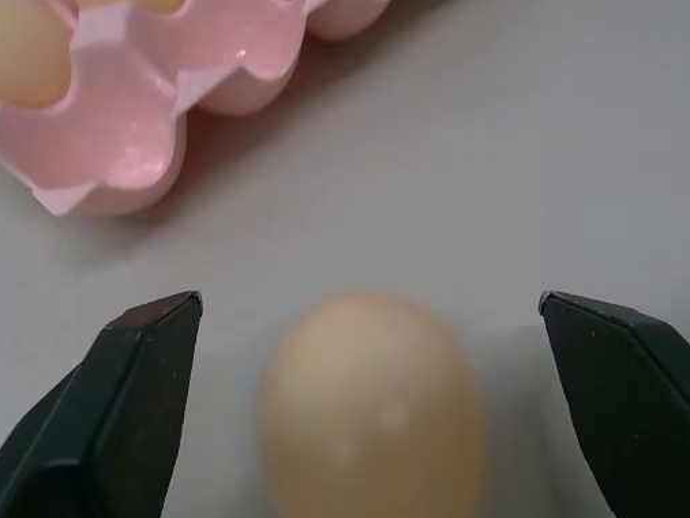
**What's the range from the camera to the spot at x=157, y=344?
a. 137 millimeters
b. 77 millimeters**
b

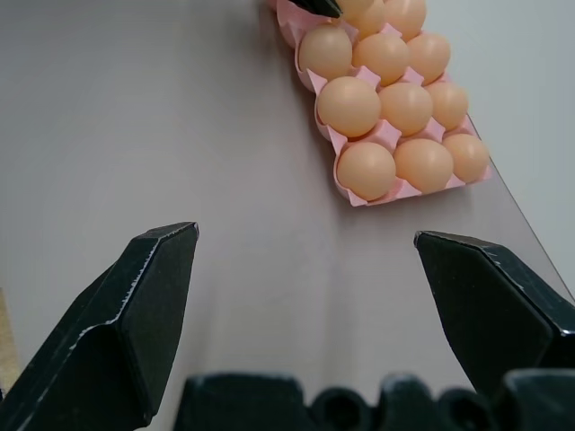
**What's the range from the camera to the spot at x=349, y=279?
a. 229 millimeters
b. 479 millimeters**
a

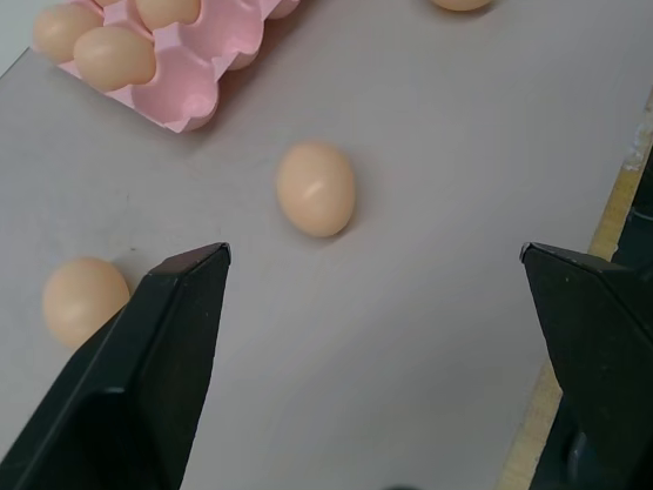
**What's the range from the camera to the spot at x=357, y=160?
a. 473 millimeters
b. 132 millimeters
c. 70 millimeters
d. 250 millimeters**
d

